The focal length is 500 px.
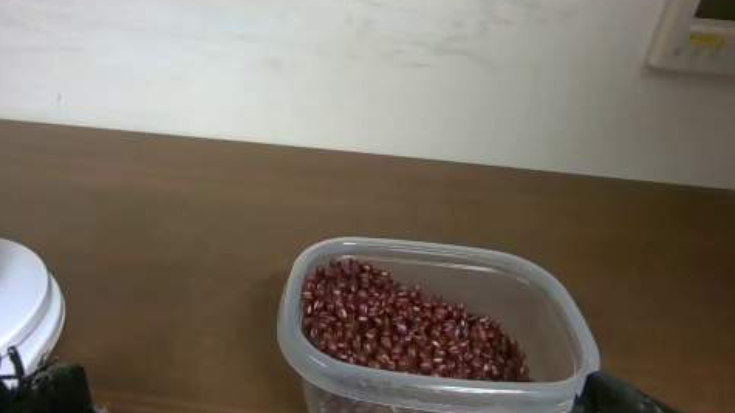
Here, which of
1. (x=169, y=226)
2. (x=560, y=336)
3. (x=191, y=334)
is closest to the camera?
(x=560, y=336)

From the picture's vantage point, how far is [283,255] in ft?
1.367

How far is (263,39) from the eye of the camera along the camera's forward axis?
0.567m

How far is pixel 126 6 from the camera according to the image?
0.544m

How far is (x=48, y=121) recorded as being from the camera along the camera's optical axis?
0.605 meters

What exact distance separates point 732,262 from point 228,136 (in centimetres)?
55.7

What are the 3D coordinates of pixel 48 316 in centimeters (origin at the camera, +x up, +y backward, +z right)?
(-6.6, -29.0, -19.2)

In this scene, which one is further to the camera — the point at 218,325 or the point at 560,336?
the point at 218,325

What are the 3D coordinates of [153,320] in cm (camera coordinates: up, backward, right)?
(-7.8, -33.3, -14.6)

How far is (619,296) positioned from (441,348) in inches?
9.16

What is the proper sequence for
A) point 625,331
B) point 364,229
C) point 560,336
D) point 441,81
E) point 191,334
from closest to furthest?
point 560,336
point 191,334
point 625,331
point 364,229
point 441,81

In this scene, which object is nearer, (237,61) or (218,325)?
(218,325)

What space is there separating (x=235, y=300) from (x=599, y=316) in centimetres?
27.8

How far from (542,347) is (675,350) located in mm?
148

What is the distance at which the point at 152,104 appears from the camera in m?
0.599

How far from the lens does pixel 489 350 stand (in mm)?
274

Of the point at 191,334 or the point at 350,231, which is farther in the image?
the point at 350,231

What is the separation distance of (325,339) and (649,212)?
1.526ft

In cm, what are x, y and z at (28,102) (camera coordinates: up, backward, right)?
(12.8, -59.2, -41.8)

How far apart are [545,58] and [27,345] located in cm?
56.1

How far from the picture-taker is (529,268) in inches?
12.20

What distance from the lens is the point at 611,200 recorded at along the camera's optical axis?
0.590 m

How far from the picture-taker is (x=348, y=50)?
0.575 m
